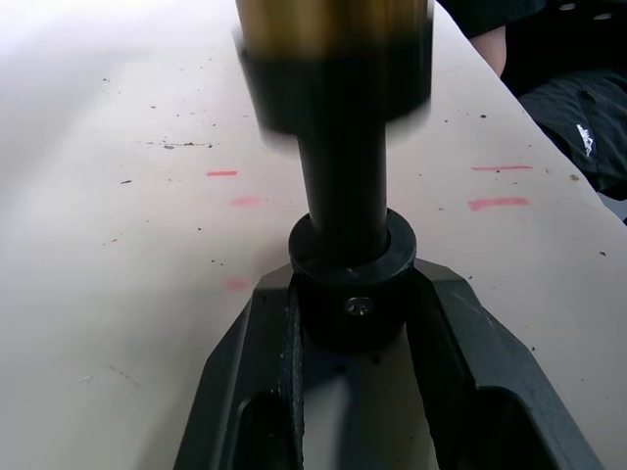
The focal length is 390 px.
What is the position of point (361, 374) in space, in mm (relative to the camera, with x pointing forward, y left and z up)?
(91, -11, -33)

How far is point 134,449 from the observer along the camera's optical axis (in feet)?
0.261

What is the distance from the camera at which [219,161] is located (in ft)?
0.495

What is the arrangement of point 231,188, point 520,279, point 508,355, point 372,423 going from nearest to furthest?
point 508,355, point 372,423, point 520,279, point 231,188

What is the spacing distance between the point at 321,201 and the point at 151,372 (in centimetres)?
5.8

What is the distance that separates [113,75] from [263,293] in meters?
0.187

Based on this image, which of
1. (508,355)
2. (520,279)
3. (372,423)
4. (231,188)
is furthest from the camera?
(231,188)

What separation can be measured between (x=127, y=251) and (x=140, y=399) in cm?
4.8

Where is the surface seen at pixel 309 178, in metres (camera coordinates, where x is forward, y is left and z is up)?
(0.071, 0.001, 0.010)

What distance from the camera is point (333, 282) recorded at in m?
0.077

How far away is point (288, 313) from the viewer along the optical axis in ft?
0.233

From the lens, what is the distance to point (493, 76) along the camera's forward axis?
20.8 centimetres

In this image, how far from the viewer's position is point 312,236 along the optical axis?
0.086 m

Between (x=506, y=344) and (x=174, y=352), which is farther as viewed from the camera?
(x=174, y=352)

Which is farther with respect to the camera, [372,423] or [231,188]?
[231,188]

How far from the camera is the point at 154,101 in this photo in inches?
7.29

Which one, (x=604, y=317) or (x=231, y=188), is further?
(x=231, y=188)

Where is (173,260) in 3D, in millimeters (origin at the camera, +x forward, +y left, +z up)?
(114, 41, -8)

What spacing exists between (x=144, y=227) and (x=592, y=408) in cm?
13.0

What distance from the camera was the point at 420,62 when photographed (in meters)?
0.061

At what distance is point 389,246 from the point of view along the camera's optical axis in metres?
0.082

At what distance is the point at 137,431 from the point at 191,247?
5.3cm
